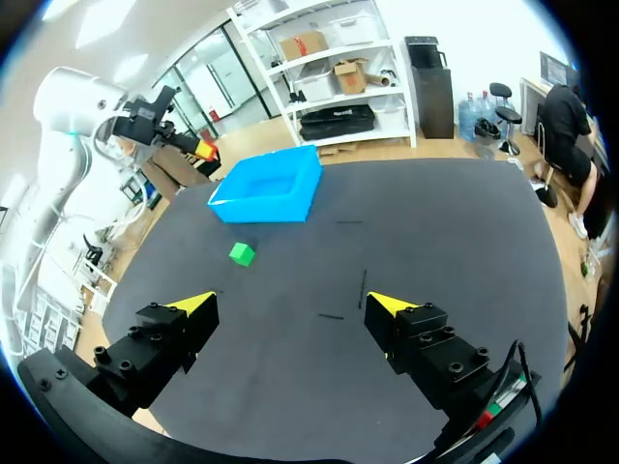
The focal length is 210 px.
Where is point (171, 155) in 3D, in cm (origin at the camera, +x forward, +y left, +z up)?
(135.5, 102.4, 56.7)

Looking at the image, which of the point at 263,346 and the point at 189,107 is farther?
the point at 189,107

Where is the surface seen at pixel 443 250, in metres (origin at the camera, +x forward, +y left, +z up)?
(0.241, -0.210, -0.037)

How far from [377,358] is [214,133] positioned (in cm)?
454.5

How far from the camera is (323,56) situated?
3.693ft

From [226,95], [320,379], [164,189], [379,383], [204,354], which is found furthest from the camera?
[226,95]

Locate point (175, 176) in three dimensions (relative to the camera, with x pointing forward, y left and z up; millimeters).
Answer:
(1475, 1040, 414)

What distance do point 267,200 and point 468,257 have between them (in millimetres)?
344

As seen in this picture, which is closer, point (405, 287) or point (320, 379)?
point (320, 379)

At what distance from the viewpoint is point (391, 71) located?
4.171ft

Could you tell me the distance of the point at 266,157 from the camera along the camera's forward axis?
1.571ft

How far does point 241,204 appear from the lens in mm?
392

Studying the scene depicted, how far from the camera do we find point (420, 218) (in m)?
0.29

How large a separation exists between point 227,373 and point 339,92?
73.52 inches

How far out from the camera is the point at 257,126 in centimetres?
339.1

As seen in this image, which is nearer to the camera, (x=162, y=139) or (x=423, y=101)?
(x=162, y=139)

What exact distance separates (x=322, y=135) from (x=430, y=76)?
45.87 inches

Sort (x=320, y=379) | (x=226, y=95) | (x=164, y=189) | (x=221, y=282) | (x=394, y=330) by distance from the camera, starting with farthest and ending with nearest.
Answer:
(x=226, y=95)
(x=164, y=189)
(x=221, y=282)
(x=320, y=379)
(x=394, y=330)

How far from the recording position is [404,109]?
4.356 ft

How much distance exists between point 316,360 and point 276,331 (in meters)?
0.07

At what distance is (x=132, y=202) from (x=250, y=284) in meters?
3.94

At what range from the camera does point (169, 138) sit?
262mm

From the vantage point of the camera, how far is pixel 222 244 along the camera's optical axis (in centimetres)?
44.2
